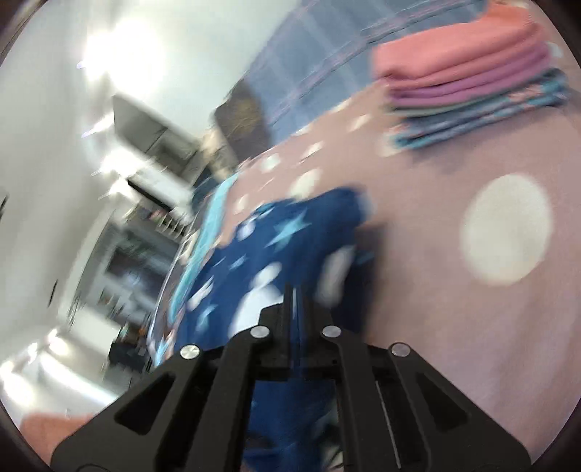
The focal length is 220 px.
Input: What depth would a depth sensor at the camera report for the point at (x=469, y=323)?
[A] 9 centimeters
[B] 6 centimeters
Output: [A] 9 centimeters
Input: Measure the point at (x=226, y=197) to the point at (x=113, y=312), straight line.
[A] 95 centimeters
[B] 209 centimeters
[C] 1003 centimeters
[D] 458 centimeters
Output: [D] 458 centimeters
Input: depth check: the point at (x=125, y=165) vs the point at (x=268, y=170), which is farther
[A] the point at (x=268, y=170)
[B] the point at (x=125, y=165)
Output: [B] the point at (x=125, y=165)
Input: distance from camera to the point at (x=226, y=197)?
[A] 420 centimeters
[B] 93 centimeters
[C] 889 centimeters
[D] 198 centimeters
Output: [B] 93 centimeters
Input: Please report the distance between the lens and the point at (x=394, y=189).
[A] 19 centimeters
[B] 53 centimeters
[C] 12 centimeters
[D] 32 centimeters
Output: [A] 19 centimeters
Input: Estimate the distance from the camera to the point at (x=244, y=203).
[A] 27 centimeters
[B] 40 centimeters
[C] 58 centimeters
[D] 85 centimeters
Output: [D] 85 centimeters
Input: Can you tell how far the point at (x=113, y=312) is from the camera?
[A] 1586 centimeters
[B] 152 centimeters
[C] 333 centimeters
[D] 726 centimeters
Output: [C] 333 centimeters
